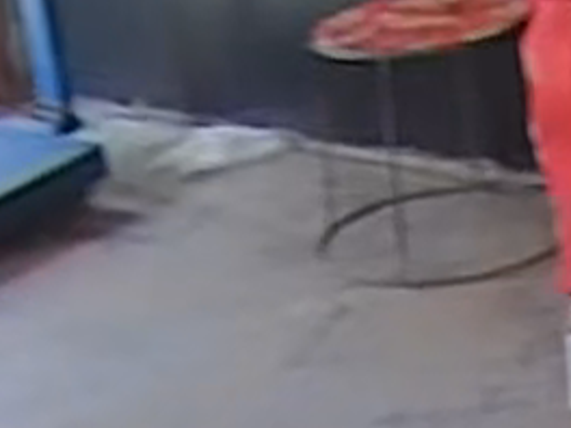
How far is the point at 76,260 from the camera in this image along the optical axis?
228.3 centimetres

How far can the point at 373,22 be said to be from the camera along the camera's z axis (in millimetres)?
2120

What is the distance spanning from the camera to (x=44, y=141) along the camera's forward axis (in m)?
2.442

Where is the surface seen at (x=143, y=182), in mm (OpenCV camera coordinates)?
(-201, -44, 2503)

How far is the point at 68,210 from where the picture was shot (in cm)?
232.2

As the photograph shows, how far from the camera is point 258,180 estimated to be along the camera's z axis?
7.920 feet

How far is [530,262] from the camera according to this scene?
7.118 ft

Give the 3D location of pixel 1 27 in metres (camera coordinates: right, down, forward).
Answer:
(-0.406, -0.268, 2.539)

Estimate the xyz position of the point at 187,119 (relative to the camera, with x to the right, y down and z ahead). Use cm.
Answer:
(-14.3, -13.7, 255.6)

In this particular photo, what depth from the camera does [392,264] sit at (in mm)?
2182

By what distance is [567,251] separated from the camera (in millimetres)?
2145

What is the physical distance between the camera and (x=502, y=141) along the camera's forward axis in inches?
96.20
